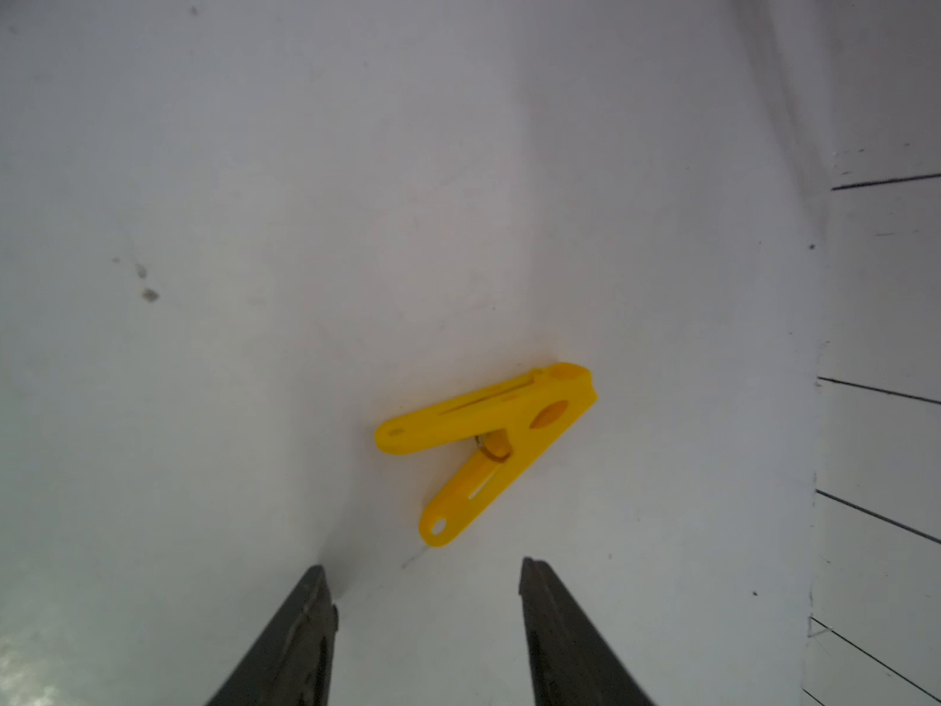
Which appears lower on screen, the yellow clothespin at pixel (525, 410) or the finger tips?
The finger tips.
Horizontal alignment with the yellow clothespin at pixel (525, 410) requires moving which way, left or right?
right
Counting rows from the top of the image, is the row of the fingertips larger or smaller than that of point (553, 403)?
Larger.
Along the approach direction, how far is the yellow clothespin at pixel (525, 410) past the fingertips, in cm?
Approximately 2.4 cm.
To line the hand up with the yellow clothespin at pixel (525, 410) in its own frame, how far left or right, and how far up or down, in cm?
Right: 2.9 cm / up: 2.9 cm.
